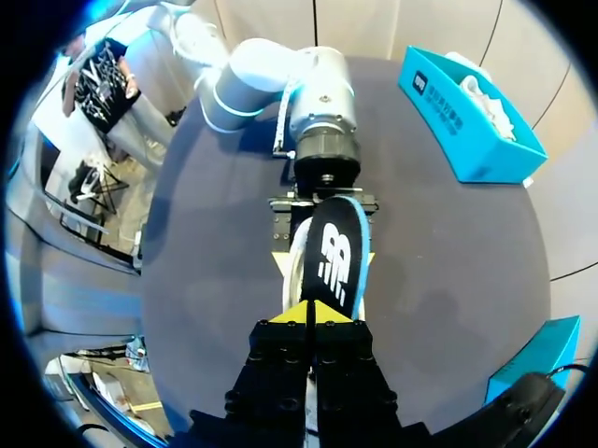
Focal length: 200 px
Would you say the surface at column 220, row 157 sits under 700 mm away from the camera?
yes
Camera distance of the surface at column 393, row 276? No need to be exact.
~257 mm
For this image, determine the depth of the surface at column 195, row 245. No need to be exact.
~284 mm
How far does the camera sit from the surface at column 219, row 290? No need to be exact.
~259 mm
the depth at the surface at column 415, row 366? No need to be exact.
~208 mm
